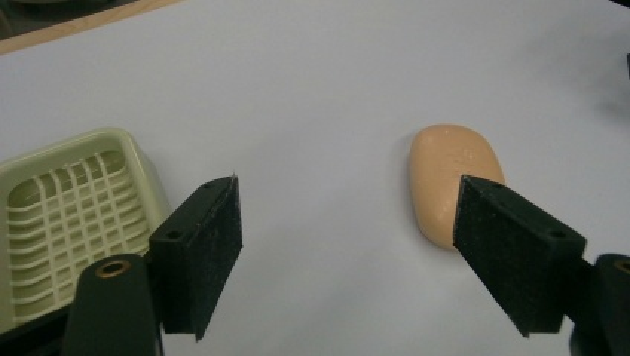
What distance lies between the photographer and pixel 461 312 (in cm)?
17.2

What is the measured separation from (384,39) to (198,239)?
30.1 cm

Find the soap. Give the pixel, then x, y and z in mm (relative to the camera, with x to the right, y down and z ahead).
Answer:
(452, 178), at (82, 0, 192)

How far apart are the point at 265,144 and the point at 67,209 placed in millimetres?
127

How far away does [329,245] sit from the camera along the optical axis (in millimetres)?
193

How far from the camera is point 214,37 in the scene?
0.315 meters

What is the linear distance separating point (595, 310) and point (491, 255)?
0.082ft

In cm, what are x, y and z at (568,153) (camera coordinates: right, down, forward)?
(18.7, -1.8, 23.7)

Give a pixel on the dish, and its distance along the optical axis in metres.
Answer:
[70, 215], 0.185 metres

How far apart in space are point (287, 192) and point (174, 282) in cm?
14.8

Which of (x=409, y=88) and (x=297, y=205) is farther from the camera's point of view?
(x=409, y=88)

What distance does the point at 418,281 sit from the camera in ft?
0.596

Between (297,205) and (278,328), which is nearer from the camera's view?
(278,328)

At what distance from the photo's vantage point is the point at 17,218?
0.182m

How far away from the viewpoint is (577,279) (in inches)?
2.61

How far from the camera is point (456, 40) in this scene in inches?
12.44

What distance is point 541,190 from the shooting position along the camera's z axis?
21.8cm

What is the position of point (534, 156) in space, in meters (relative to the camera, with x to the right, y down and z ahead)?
(0.160, -0.016, 0.235)

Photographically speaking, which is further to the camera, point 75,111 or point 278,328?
point 75,111
